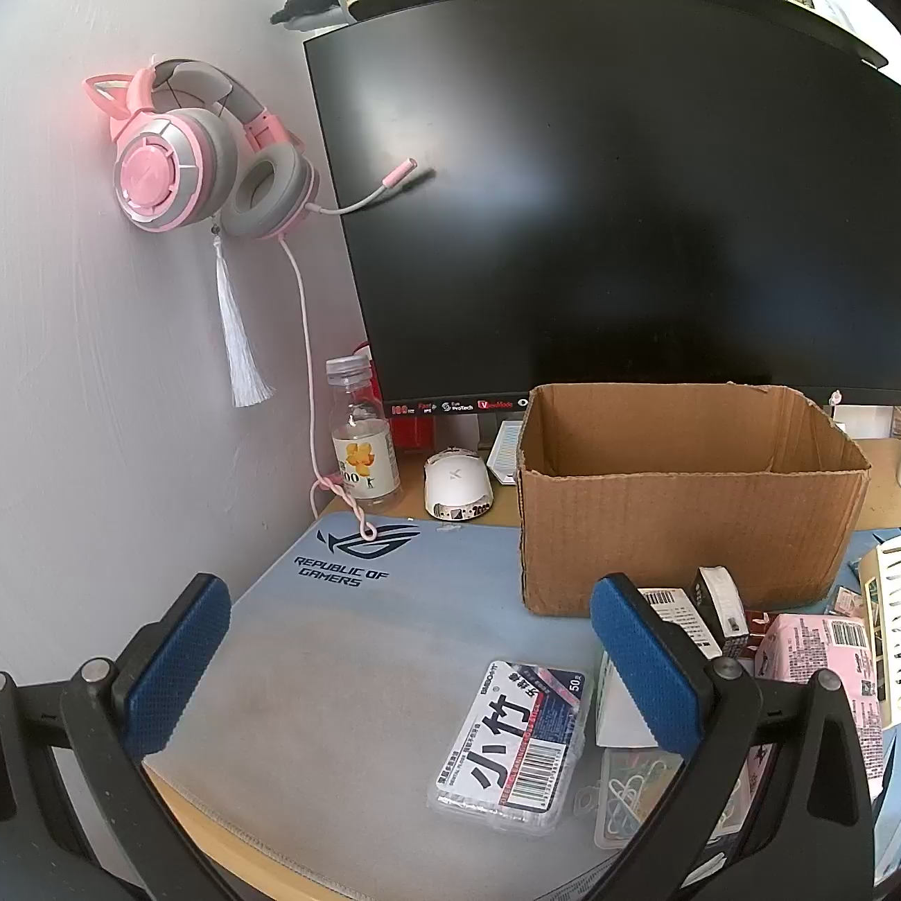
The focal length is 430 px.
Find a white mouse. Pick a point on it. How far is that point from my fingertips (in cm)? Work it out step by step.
Where the fingertips would meet: pixel (411, 566), depth ≈ 13.1 cm
White mouse: pixel (457, 482), depth ≈ 37.9 cm
Forward = object depth − fingertip depth = 37.9 − 13.1 = 24.8 cm
Right of the fingertips ≈ 4.1 cm
Down from the fingertips ≈ -1.0 cm
Distance = √(forward² + right² + down²) = √(24.8² + 4.1² + (-1.0)²) = 25.2 cm
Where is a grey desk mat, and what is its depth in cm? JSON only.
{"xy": [321, 666], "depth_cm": 24.1}
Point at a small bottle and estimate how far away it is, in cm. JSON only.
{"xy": [362, 444], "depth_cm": 38.4}
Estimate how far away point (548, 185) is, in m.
0.254
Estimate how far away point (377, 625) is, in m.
0.270
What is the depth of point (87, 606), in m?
0.222
